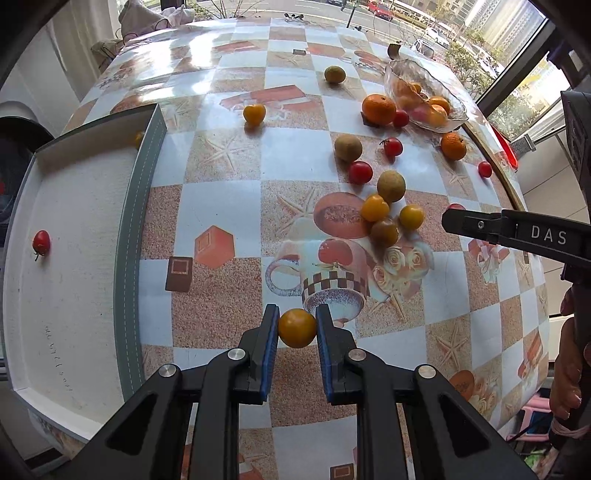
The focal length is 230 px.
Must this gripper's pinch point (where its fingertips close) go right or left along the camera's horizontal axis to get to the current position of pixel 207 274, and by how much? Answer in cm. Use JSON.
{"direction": "left", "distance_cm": 6.3}

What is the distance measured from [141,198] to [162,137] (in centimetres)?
7.4

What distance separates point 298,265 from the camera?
162 millimetres

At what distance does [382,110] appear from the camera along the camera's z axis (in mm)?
195

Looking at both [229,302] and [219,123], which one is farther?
[219,123]

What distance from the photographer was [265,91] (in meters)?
0.21

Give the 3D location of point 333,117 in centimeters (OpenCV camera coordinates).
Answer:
(3.8, -14.3, 21.1)

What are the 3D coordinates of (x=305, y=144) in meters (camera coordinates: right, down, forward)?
(0.007, -0.100, 0.194)

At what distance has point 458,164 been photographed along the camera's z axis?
0.23 metres

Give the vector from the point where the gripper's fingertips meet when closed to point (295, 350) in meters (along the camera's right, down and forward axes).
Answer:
(-0.002, 0.033, 0.016)

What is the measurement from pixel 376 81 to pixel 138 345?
41.3 cm

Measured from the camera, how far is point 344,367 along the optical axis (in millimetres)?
75

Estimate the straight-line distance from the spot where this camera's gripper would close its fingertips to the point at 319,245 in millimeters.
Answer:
58

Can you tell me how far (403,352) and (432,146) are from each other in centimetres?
24.1

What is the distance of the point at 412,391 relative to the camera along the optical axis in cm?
6.2

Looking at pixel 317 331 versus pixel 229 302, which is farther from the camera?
pixel 229 302

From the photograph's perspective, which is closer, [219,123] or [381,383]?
[381,383]

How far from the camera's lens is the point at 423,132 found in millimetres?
234

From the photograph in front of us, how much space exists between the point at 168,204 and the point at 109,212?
61 mm

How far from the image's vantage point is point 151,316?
136 millimetres

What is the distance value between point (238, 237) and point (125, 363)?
0.394 feet

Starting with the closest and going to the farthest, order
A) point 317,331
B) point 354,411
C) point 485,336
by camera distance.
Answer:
point 317,331 < point 354,411 < point 485,336

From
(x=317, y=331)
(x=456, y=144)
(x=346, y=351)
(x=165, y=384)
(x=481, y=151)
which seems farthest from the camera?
(x=481, y=151)

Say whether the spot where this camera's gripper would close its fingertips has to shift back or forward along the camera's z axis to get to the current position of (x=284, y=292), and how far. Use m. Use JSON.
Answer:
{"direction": "forward", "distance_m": 0.026}

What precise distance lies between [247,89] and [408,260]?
24.7cm

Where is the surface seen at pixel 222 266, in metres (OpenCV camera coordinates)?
(-0.052, 0.009, 0.154)

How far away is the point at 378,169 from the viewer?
199 mm
